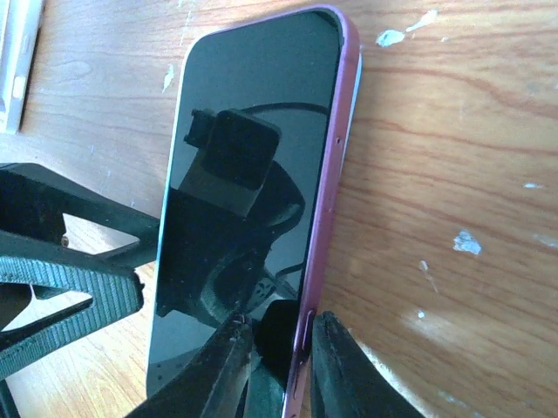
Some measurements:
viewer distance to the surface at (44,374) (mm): 282
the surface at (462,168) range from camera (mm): 83
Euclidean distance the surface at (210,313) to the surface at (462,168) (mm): 86
